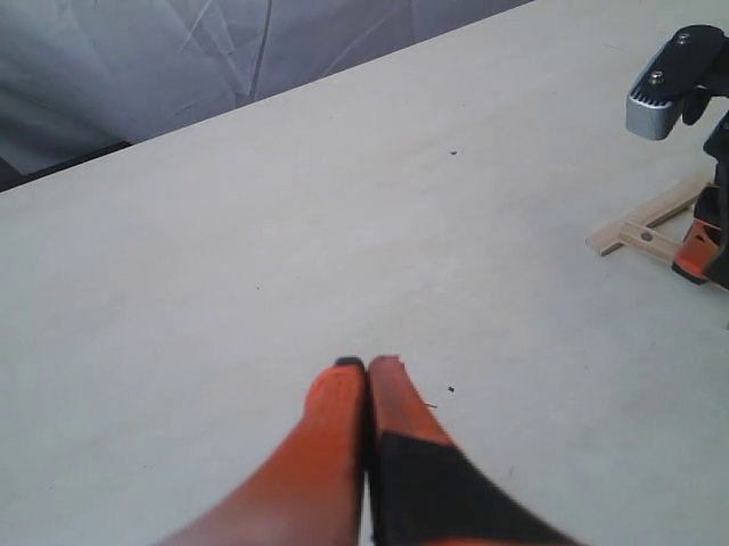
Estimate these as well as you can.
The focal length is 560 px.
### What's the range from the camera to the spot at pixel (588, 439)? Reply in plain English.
It's 34.6cm away.

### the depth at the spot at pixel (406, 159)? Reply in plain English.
The depth is 53.3cm.

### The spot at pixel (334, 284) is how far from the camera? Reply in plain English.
It's 45.0cm away.

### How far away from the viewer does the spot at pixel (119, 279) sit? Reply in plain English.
Depth: 48.6cm.

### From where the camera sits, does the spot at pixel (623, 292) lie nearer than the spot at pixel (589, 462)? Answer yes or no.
No.

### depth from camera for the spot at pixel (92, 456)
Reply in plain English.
The camera is 38.6cm from the spot at pixel (92, 456).

